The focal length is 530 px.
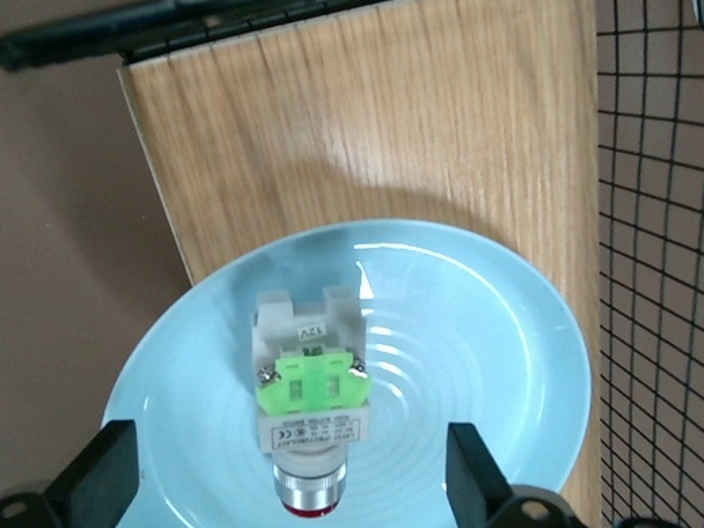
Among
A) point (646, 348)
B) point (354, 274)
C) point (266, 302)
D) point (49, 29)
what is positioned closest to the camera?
point (49, 29)

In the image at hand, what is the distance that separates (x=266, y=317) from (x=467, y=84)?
0.102 meters

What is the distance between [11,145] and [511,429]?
0.303m

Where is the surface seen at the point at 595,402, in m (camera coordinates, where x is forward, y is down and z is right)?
(0.241, 0.062, 0.109)

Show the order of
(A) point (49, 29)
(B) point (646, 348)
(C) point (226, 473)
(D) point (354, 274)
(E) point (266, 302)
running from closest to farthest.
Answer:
(A) point (49, 29) → (E) point (266, 302) → (D) point (354, 274) → (C) point (226, 473) → (B) point (646, 348)

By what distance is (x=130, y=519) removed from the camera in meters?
0.187

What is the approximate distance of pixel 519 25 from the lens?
0.564ft

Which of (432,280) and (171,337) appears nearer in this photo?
(171,337)

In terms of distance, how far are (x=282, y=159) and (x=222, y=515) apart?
0.480ft

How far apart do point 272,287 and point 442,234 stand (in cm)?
5.9

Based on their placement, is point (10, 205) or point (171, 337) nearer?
point (171, 337)

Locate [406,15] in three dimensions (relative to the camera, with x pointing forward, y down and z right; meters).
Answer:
(0.163, -0.078, 0.017)

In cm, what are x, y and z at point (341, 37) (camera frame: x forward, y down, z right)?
(16.1, -7.0, -0.3)

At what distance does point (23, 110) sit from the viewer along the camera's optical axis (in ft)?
0.924

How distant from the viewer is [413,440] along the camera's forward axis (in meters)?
0.227

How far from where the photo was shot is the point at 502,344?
21.2cm

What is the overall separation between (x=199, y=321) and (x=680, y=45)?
36.6 centimetres

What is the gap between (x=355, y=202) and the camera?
0.599 ft

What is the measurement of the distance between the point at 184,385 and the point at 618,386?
1.386ft

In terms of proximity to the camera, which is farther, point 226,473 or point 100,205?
point 100,205

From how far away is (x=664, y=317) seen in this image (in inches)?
17.67

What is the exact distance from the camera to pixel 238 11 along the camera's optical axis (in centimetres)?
11.8

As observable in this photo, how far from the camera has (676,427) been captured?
1.663ft
